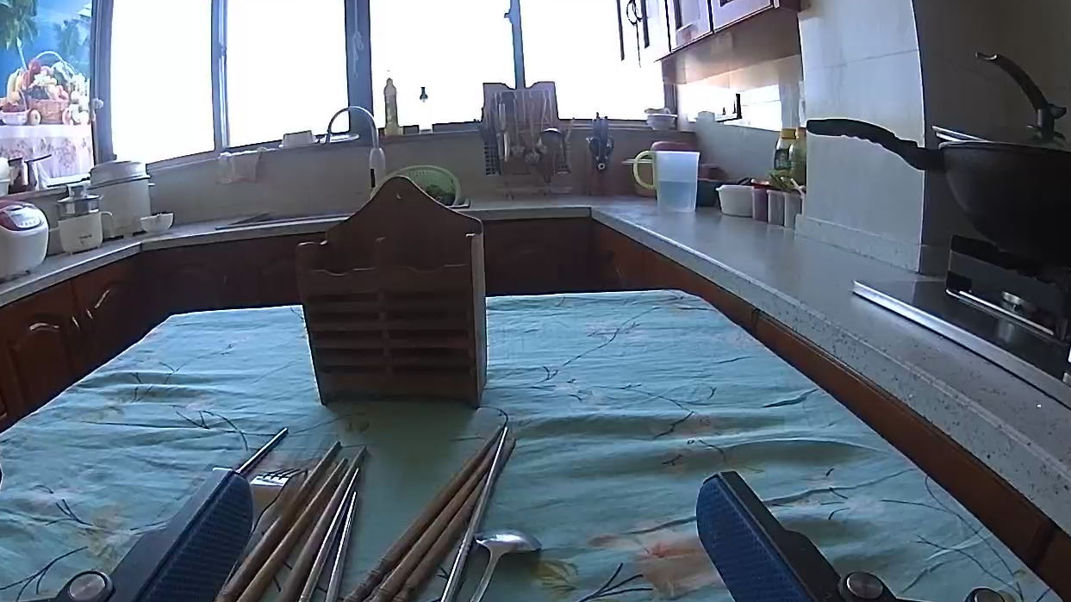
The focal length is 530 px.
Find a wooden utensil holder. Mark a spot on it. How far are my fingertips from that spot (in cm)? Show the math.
Where the fingertips would meet: at (476, 462), depth ≈ 12.9 cm
Wooden utensil holder: at (392, 285), depth ≈ 38.7 cm
Ahead = object depth - fingertip depth = 38.7 - 12.9 = 25.8 cm
Right of the fingertips ≈ -6.0 cm
Down from the fingertips ≈ -6.0 cm
Total distance = √(ahead² + right² + down²) = √(25.8² + (-6.0)² + (-6.0)²) = 27.2 cm
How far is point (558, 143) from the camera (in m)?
2.061
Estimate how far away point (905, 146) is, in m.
0.423
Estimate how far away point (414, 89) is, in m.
2.183
